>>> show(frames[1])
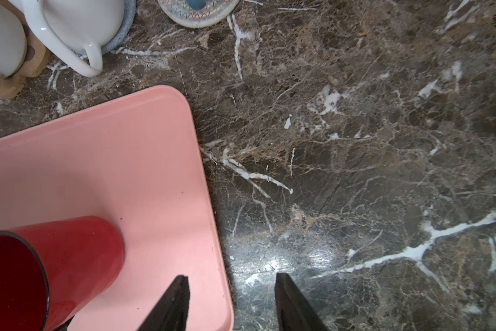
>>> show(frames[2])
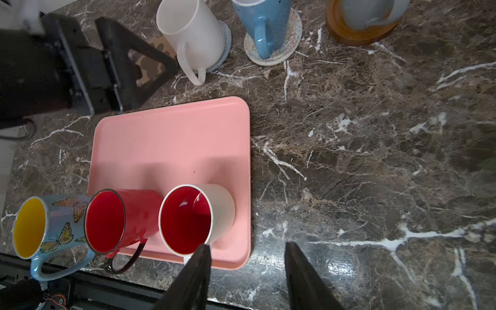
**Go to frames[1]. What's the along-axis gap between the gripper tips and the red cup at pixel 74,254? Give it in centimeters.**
5.8

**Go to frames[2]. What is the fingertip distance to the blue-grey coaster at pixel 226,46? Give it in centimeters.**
34.9

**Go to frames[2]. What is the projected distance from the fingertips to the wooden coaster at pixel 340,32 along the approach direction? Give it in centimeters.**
25.9

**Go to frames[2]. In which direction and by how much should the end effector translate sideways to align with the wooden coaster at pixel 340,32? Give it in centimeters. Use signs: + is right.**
14.9

